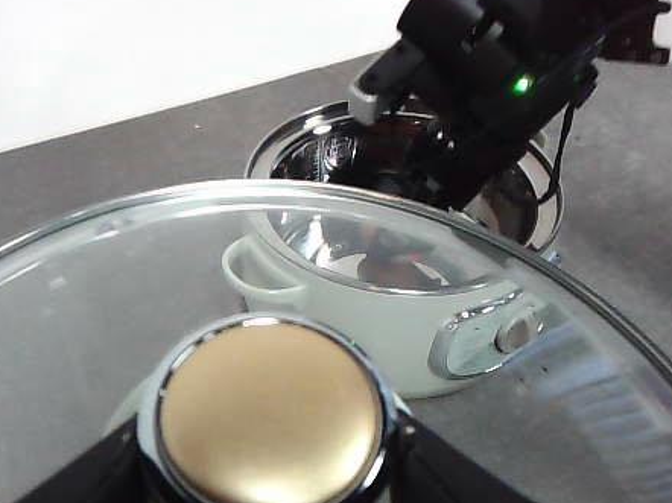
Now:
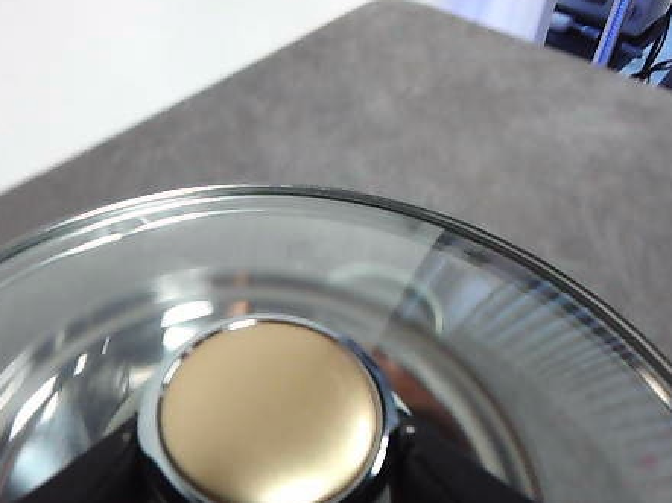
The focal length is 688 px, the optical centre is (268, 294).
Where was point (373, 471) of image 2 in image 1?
moved
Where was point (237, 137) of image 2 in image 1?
hidden
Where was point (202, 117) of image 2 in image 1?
hidden
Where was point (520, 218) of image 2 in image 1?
[670, 153]
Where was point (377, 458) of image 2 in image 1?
moved
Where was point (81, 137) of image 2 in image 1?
[350, 46]
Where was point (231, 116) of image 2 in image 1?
hidden
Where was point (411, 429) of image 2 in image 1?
on the gripper
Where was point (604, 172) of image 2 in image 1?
out of view
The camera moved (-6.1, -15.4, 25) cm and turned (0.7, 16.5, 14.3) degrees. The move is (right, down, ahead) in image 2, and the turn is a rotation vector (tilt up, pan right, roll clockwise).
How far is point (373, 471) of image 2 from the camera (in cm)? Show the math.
Match in image 1: it moved, so can't triangulate
Depth by eye ≈ 10.6 cm
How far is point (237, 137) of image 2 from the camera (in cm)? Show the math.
Match in image 1: hidden, so can't triangulate
Depth by eye ≈ 68.0 cm
